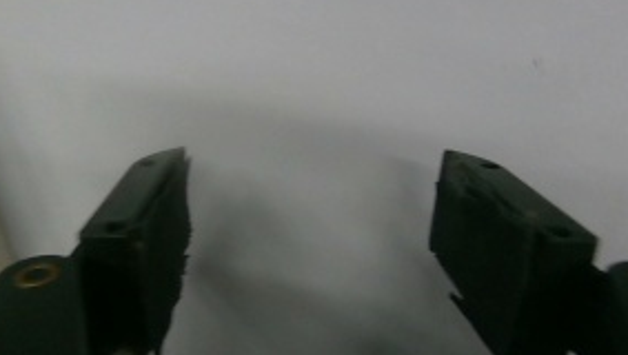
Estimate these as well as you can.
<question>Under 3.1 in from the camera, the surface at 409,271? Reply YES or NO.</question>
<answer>NO</answer>
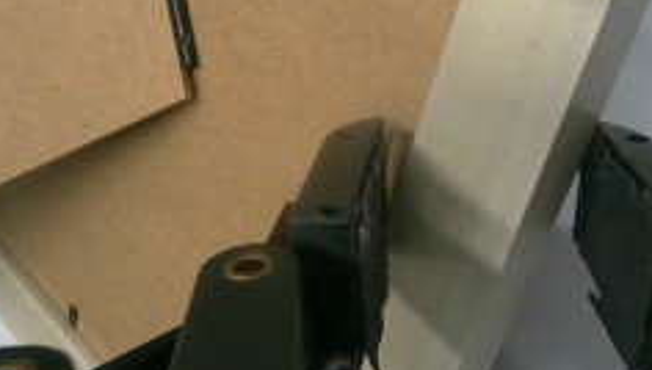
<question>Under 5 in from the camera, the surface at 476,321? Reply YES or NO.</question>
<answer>YES</answer>
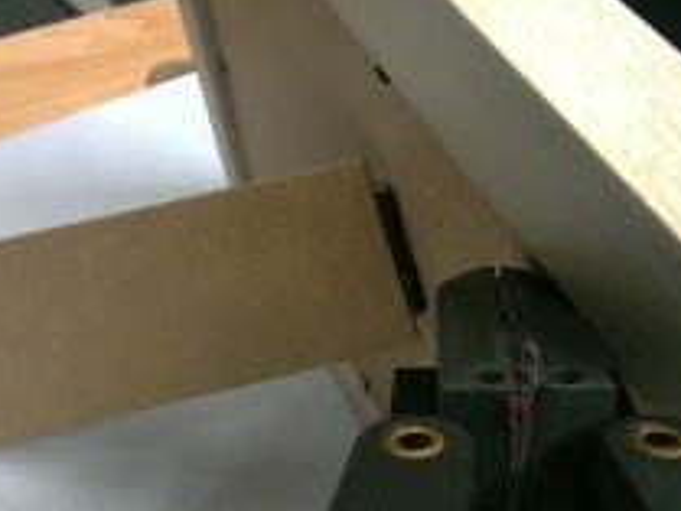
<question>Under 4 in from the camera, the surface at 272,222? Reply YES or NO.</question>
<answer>NO</answer>
